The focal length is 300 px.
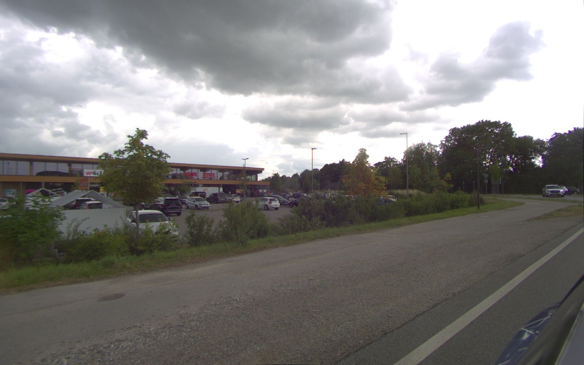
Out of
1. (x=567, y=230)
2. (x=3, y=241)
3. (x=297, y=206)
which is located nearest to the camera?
(x=3, y=241)

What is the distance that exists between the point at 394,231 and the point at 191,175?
61732mm

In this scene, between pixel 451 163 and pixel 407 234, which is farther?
pixel 451 163

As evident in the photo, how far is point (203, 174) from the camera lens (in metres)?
69.0

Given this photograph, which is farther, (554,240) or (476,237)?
(476,237)

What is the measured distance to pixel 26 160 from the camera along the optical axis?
55.4 metres

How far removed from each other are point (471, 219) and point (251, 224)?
1015 cm

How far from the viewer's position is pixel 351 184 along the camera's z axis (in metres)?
20.4

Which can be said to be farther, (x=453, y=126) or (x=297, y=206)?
(x=453, y=126)

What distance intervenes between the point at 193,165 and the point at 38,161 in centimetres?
2925

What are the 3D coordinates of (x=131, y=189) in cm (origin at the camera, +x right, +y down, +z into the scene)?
(-607, 37, 1170)

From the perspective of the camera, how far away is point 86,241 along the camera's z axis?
8033 millimetres

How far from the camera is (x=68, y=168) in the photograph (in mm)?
59458

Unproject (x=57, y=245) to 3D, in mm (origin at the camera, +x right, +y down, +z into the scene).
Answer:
(-6941, 1932, 9082)

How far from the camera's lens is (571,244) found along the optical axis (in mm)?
7443

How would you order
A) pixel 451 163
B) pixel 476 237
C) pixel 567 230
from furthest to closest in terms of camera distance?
pixel 451 163 → pixel 567 230 → pixel 476 237

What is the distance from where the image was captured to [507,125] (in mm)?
66249

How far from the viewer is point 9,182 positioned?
1909 inches

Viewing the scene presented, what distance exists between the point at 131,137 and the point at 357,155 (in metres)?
14.2

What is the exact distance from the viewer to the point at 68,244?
30.5 feet

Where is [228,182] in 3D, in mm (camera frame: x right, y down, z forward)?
(-14454, 687, 73273)

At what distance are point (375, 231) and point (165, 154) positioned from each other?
8299 millimetres

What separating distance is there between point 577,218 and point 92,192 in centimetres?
2191
